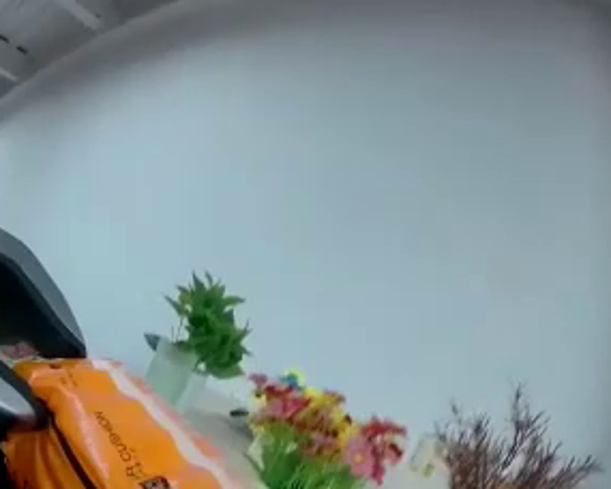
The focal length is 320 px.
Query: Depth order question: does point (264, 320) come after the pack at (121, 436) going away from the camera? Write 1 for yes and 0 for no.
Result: 1
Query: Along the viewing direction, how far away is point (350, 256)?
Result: 1.044 m
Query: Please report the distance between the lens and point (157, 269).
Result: 1.251 m
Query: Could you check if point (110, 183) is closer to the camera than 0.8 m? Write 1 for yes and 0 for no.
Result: 0
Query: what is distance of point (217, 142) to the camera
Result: 1.384 m
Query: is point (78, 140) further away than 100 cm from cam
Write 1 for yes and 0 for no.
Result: 1
